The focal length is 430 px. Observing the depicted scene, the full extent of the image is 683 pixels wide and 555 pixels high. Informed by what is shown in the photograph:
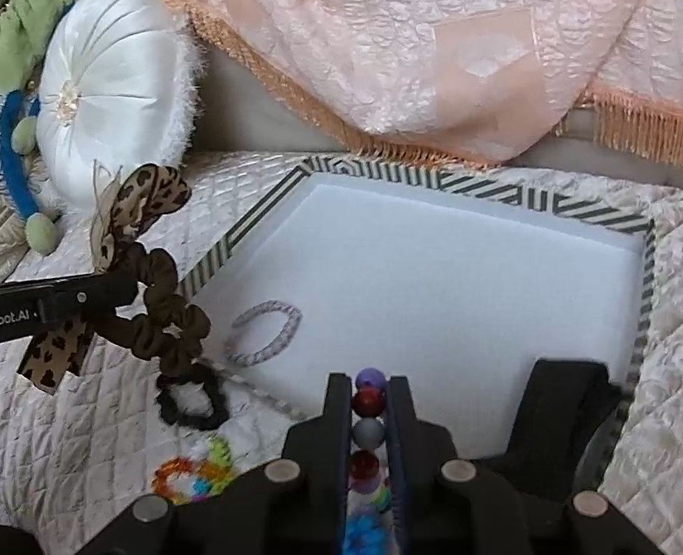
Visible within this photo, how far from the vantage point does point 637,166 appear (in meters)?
0.32

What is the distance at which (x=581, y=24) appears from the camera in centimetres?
24.8

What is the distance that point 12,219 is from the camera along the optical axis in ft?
1.91

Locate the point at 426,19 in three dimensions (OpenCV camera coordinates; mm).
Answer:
(76, -241, 340)

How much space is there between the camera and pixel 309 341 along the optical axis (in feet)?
1.01

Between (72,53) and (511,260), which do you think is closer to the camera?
(511,260)

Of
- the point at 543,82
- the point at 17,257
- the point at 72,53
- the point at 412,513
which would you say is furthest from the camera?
the point at 17,257

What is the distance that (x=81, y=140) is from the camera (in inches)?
19.79

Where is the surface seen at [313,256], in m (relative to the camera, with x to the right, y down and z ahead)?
(-0.024, -0.018, 0.369)

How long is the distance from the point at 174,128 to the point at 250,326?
302 mm

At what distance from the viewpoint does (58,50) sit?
0.49 meters

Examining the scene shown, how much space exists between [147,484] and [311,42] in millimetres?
403

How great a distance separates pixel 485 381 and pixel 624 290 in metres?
0.12

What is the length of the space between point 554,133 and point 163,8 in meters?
0.50

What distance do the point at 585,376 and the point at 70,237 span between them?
701 mm

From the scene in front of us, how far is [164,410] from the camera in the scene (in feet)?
0.95

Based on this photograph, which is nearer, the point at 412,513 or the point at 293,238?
the point at 412,513

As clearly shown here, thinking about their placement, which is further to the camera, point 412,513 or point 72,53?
point 72,53

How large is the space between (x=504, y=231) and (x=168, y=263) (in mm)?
250

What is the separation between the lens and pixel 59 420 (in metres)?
0.32

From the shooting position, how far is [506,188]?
31.5 centimetres

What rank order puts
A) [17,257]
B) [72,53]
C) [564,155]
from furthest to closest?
[17,257]
[72,53]
[564,155]

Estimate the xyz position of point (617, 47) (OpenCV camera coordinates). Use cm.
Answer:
(21.8, -18.5, 25.1)
